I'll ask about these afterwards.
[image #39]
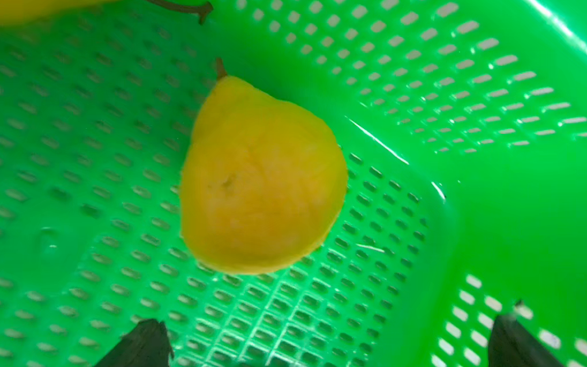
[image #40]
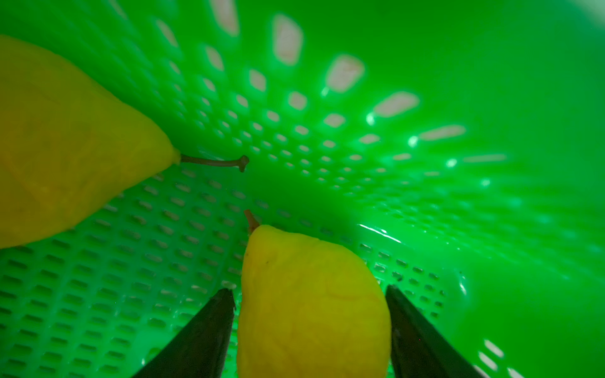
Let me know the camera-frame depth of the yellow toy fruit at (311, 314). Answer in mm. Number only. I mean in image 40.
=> 69
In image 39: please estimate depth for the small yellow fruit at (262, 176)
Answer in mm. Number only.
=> 111
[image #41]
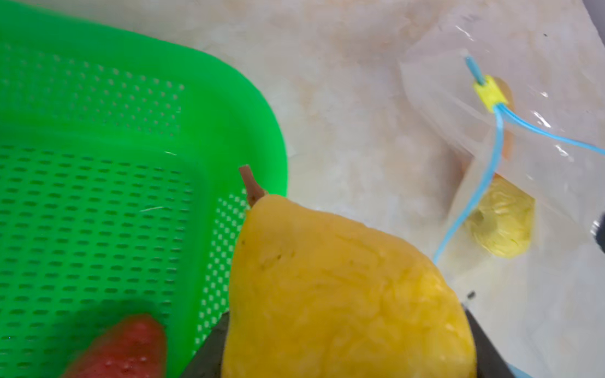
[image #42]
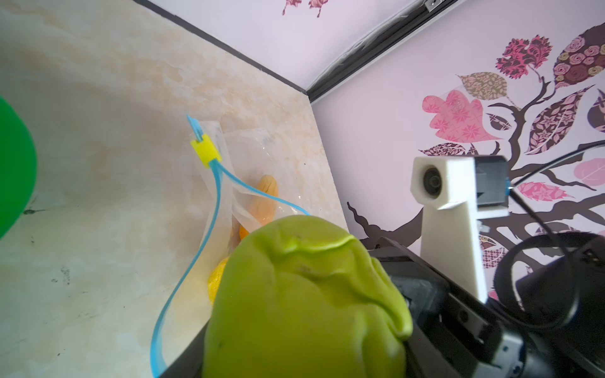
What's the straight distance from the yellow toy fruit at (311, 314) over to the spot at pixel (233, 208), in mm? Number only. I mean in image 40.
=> 55
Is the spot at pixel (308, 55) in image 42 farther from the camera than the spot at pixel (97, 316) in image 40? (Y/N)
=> Y
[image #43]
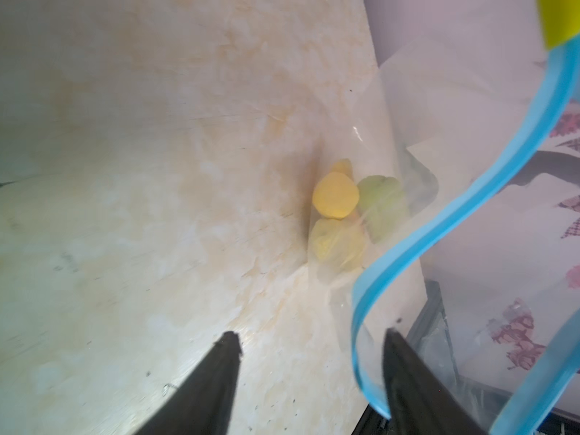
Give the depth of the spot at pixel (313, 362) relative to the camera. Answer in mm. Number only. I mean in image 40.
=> 63
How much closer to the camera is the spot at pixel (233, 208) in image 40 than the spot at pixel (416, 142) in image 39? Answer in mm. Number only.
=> 66
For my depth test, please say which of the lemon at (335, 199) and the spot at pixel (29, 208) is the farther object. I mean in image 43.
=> lemon at (335, 199)
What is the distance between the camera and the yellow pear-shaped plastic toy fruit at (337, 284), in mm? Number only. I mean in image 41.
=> 71
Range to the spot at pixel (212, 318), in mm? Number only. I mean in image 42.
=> 60
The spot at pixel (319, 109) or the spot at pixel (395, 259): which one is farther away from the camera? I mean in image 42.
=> spot at pixel (319, 109)
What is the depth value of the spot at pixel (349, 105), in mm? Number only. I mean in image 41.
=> 352
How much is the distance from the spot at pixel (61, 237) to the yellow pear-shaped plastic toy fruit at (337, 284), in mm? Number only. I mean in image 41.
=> 257
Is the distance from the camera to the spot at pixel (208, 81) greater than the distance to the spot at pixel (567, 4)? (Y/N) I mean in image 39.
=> Y
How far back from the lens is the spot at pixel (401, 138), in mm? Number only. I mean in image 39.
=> 168
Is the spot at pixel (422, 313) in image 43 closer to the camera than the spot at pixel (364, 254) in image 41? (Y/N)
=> N
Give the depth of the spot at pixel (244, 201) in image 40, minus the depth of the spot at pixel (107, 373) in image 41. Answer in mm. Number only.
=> -130
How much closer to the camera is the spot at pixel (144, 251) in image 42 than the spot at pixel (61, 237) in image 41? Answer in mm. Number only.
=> 37
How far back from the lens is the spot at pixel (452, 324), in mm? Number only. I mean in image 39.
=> 178
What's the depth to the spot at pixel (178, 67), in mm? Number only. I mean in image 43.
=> 237
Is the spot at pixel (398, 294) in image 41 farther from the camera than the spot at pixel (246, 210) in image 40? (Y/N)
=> N
